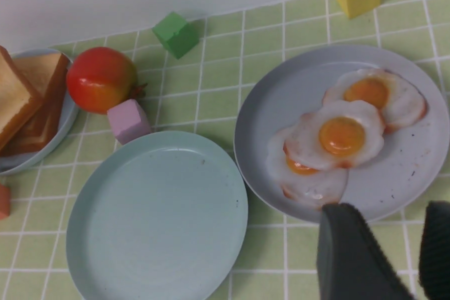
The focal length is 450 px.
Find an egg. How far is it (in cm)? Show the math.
Pixel: (373, 85)
Opposite edges: (338, 80), (422, 117)
Apparent size = sqrt((422 - 338)**2 + (117 - 80)**2) = 92 px
Physical size ~ 8.3 cm
Distance from the camera = focal length * physical size / apparent size = 450 * 8.3 / 92 = 40.6 cm
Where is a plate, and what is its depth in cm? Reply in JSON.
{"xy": [155, 233], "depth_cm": 43.7}
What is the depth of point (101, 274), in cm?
43.5
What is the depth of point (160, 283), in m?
0.411
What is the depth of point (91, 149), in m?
0.522
